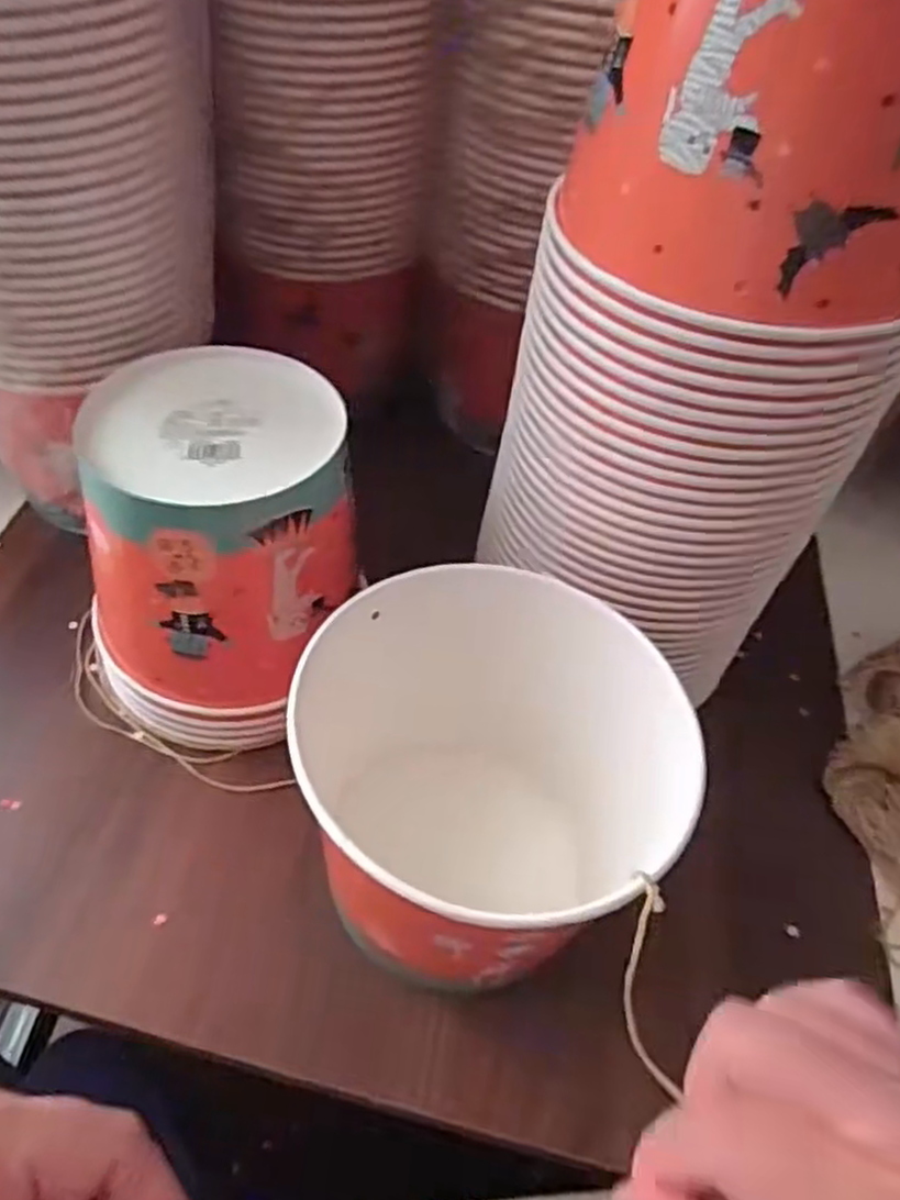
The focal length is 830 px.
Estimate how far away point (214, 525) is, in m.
0.384
